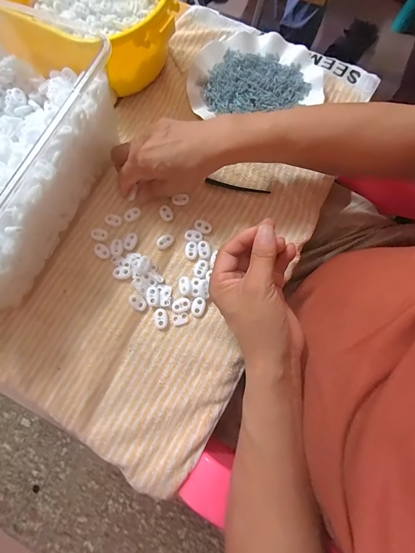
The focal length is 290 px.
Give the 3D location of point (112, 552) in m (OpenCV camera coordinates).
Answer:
(-0.232, 0.651, 0.734)

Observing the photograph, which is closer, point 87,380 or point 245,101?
point 87,380

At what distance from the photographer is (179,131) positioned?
0.291m

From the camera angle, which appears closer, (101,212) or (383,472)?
(383,472)

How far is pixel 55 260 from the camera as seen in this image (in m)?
0.347

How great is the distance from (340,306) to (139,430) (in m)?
0.243

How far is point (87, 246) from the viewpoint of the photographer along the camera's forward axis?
0.350 m

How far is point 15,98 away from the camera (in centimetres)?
31.0

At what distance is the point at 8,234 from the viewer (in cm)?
25.5

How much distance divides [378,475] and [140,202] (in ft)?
1.111

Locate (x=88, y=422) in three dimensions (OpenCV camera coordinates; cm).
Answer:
(-12.9, 15.5, 31.6)

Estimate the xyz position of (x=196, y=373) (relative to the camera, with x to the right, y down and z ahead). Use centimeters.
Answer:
(-1.4, 10.5, 32.8)

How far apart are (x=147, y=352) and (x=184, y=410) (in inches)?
2.82

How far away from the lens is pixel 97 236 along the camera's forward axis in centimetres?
35.1

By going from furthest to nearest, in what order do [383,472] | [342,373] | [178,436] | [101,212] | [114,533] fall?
[114,533], [101,212], [178,436], [342,373], [383,472]

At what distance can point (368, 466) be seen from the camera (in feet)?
0.748

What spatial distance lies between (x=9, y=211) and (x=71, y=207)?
8.2cm

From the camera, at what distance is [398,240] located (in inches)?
16.36

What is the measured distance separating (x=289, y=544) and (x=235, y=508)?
4.4 cm

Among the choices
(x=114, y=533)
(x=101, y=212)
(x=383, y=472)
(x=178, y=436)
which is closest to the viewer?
(x=383, y=472)

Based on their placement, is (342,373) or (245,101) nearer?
(342,373)

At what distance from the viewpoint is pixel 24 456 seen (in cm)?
76.2

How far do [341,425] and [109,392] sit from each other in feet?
0.746
